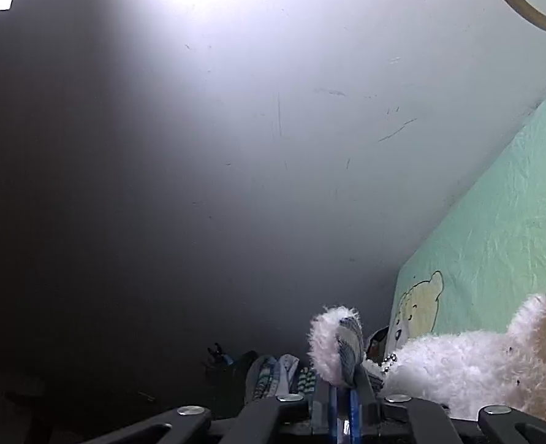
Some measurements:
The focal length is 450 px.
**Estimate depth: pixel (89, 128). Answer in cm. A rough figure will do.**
71 cm

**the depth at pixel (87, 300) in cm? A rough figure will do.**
123 cm

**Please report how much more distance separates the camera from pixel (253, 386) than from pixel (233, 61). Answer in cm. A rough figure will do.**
36 cm

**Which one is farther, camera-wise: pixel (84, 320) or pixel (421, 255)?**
pixel (84, 320)

